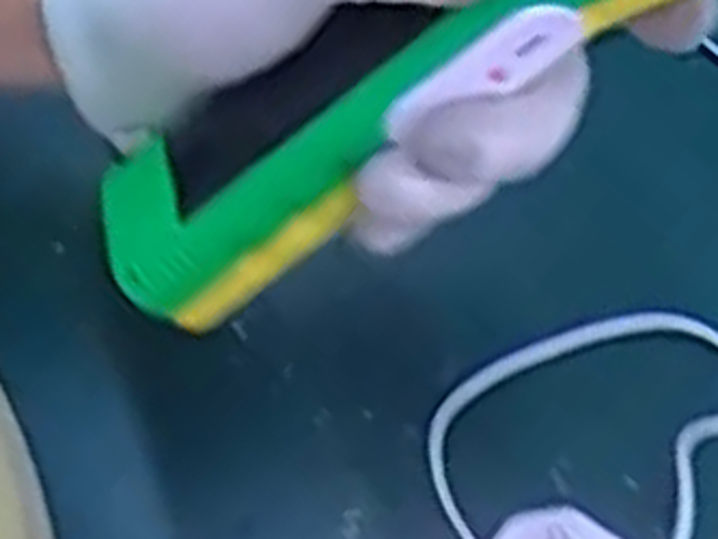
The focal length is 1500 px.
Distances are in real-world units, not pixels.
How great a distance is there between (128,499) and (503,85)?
0.193 metres

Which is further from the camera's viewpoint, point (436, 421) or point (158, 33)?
point (436, 421)

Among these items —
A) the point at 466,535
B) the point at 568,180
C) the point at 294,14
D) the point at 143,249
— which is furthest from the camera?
the point at 568,180

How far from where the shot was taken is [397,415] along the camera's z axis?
0.446 metres

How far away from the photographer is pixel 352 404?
44.7 centimetres

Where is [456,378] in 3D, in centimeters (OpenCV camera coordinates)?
(2.9, 3.2, 45.0)

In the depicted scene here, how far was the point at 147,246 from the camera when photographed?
1.142 ft

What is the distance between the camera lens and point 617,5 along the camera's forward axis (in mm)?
298

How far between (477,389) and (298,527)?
0.066 metres

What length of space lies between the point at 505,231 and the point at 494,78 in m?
0.166

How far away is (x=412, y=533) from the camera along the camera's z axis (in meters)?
0.430

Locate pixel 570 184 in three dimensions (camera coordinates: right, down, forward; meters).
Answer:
(0.067, -0.027, 0.474)

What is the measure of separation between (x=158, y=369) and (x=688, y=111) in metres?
0.188

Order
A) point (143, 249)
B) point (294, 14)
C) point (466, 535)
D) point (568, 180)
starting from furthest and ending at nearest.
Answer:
point (568, 180), point (466, 535), point (143, 249), point (294, 14)

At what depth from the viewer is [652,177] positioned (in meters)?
0.474

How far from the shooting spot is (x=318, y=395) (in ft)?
1.469

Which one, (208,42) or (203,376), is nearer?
(208,42)

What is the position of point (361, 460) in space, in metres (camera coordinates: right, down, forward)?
(0.001, 0.055, 0.440)

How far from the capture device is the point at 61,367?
1.493 ft

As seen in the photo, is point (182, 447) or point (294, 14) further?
point (182, 447)

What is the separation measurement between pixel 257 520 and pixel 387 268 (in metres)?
0.087

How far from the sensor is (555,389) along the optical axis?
445mm

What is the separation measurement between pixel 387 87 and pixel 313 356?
0.155 m
